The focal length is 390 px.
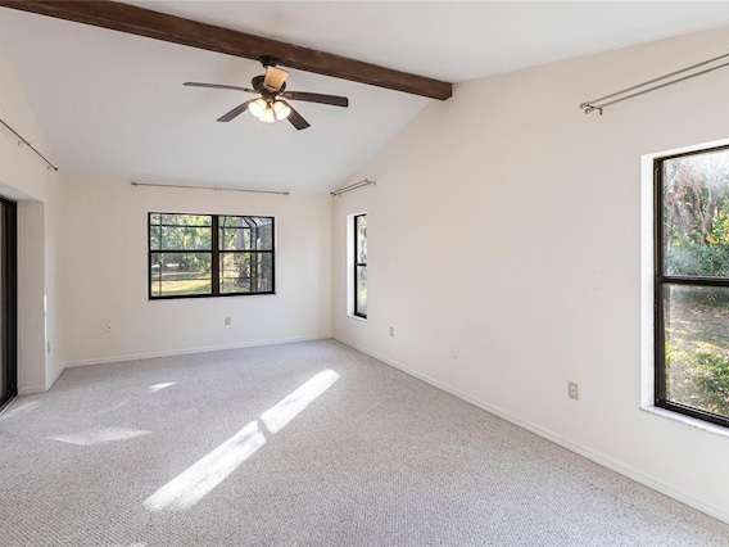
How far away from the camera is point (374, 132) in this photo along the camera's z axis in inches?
184

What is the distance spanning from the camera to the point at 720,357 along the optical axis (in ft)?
7.50

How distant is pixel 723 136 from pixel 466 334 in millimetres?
2283

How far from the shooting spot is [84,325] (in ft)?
15.9

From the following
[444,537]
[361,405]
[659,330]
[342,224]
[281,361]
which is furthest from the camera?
[342,224]

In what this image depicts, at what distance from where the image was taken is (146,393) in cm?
388

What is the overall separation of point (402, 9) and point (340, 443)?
2896 millimetres

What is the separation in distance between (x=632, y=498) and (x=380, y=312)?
127 inches

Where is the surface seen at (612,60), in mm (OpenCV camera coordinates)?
(1590, -1365, 2600)

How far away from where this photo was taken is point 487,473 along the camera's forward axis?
253 centimetres

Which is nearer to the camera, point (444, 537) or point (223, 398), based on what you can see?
point (444, 537)

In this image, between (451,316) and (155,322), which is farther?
(155,322)

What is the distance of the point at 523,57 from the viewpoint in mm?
2906

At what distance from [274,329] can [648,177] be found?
497 centimetres

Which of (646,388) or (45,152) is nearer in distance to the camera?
(646,388)

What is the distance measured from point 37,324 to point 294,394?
2.68 m

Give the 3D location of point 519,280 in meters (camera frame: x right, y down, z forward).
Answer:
(1.25, 0.06, 3.25)

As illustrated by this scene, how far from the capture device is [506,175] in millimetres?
3347

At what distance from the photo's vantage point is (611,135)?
2608 mm

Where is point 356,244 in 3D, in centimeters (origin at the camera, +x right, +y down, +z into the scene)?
(-14, -44, 597)

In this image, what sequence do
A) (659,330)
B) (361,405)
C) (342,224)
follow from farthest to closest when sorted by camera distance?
(342,224)
(361,405)
(659,330)

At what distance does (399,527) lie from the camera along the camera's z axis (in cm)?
201

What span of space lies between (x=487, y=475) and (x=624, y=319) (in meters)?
1.32
